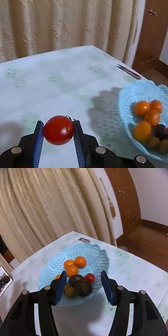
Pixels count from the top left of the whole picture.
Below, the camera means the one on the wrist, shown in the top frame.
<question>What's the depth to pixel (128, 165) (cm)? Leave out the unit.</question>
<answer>7.0</answer>
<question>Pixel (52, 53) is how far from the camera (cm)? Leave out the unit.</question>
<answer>48.1</answer>
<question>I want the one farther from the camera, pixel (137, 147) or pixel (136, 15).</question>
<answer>pixel (136, 15)</answer>
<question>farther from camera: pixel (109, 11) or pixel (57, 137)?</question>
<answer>pixel (109, 11)</answer>
